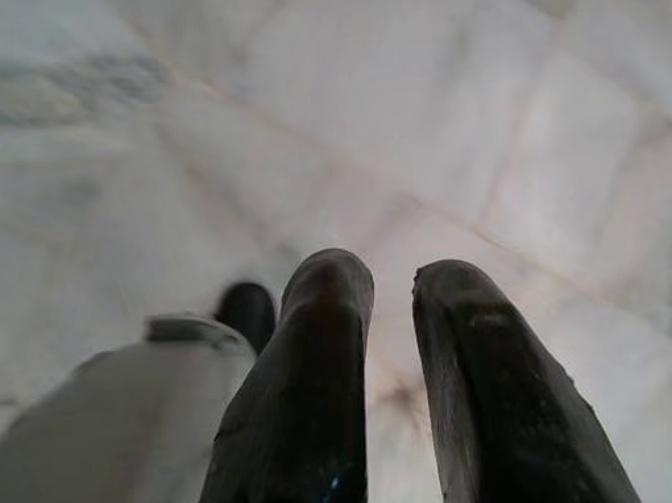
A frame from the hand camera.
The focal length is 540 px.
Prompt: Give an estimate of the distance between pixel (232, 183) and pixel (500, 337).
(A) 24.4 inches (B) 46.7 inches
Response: (A) 24.4 inches

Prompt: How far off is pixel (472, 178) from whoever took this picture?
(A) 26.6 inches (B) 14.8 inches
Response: (A) 26.6 inches

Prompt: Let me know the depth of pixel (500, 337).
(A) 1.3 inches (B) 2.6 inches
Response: (B) 2.6 inches

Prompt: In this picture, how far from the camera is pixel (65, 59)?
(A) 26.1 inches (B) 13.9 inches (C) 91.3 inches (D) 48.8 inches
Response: (A) 26.1 inches

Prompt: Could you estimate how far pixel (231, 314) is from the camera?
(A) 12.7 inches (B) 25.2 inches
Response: (B) 25.2 inches

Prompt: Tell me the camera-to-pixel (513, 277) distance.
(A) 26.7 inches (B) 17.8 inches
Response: (A) 26.7 inches

